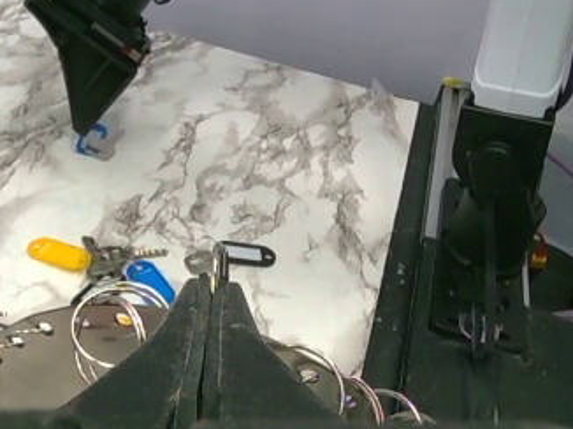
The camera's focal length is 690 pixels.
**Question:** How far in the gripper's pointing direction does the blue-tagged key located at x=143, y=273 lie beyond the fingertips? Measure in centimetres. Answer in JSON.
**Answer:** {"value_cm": 20.4}

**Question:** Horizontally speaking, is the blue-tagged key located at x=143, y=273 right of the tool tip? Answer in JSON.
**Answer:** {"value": false}

